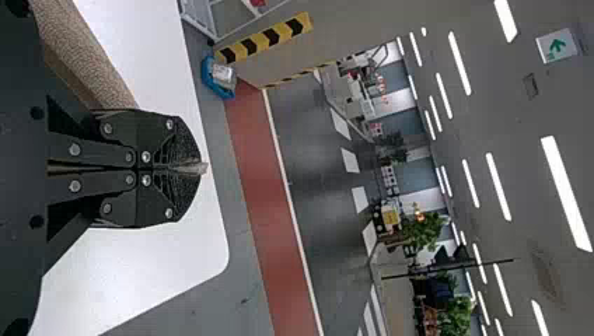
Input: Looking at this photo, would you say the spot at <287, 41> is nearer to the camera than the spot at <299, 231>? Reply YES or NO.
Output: YES
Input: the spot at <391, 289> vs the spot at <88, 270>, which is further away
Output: spot at <391, 289>
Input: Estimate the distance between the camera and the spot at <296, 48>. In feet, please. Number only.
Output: 8.0
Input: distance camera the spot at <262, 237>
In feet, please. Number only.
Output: 7.8
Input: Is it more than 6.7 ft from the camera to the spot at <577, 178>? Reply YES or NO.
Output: YES
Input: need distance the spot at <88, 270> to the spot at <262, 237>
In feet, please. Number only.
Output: 6.9
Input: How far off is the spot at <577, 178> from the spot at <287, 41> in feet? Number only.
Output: 10.1
